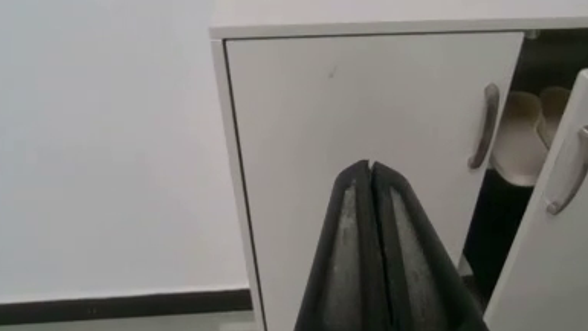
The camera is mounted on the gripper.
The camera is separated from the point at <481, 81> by 38.0 centimeters.
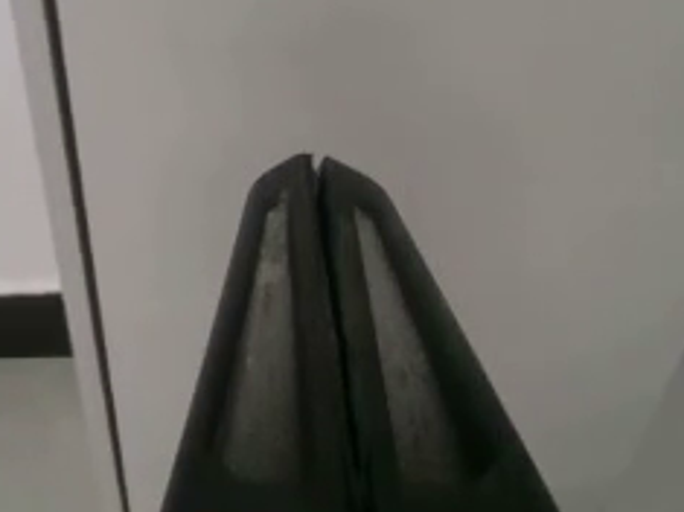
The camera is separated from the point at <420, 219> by 29.6 centimeters.
